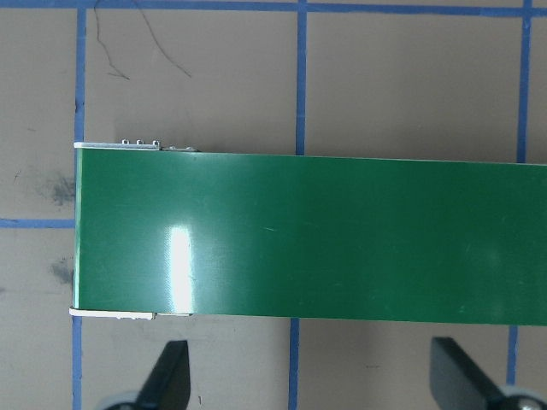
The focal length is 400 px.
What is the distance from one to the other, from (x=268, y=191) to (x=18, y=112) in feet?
0.98

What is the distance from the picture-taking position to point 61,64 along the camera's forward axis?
1.413ft

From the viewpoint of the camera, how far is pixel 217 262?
0.37 meters

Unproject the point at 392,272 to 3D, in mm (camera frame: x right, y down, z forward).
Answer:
(106, 64, 367)

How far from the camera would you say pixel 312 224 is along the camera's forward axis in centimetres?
36.7

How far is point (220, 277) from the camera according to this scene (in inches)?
14.44

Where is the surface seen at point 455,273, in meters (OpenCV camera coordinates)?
(0.165, 0.066, 0.366)

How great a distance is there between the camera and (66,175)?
0.43 m

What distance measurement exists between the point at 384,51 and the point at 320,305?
0.28 m

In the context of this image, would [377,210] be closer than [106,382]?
Yes

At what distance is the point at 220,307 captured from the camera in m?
0.37

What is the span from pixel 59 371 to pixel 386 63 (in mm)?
495

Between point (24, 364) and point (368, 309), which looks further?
point (24, 364)

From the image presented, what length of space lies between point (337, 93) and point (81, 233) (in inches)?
11.55

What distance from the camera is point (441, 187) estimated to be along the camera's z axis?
36.6cm

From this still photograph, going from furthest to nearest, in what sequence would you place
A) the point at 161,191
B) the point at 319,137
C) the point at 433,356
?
the point at 319,137 → the point at 161,191 → the point at 433,356

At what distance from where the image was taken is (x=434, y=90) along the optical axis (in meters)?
0.43

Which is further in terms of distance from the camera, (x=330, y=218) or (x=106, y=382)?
(x=106, y=382)

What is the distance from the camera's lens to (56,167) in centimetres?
43.3

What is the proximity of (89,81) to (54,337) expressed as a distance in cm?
28.6

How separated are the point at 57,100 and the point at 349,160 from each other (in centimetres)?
32.3

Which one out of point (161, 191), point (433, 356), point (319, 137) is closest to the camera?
point (433, 356)

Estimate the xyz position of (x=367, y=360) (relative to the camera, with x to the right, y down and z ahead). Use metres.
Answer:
(0.097, 0.174, 0.434)
